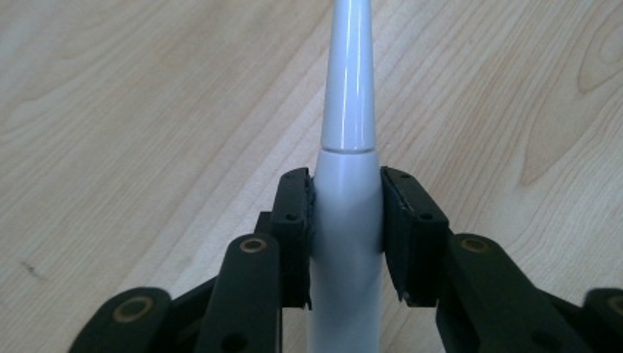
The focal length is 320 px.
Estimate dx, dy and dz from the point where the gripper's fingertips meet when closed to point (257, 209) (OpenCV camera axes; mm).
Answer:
(-37, 9, 48)

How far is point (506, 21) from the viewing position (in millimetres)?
164

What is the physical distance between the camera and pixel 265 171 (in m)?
0.163

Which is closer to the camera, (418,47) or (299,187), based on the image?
(299,187)

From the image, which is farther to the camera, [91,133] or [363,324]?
[91,133]

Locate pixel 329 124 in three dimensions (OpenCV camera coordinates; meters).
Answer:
(0.005, -0.014, 0.088)

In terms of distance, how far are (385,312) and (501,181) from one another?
0.283ft

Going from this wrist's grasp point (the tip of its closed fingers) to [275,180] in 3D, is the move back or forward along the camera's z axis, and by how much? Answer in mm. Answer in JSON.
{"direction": "forward", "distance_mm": 49}

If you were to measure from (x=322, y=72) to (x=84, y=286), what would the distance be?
0.539 ft

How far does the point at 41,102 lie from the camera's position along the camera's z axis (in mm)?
172

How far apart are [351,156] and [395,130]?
0.278 ft

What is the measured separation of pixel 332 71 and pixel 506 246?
5.05 inches

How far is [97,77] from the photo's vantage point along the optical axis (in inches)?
6.79

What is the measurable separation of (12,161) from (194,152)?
0.100m

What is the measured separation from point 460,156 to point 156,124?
15.8 centimetres

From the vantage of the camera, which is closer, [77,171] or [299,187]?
[299,187]

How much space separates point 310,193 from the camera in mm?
96

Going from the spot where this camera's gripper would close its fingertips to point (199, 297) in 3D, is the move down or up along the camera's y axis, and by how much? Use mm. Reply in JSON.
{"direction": "down", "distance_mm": 18}

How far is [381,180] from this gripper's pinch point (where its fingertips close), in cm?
2.0

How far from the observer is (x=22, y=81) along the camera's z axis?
0.571 ft

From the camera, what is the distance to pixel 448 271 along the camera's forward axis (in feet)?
0.224

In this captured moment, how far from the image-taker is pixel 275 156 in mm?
164

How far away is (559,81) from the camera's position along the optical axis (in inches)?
6.35

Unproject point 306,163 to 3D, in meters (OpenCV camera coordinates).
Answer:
(-0.003, -0.006, 0.163)

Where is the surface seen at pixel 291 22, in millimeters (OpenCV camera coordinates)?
(-11, -83, 171)
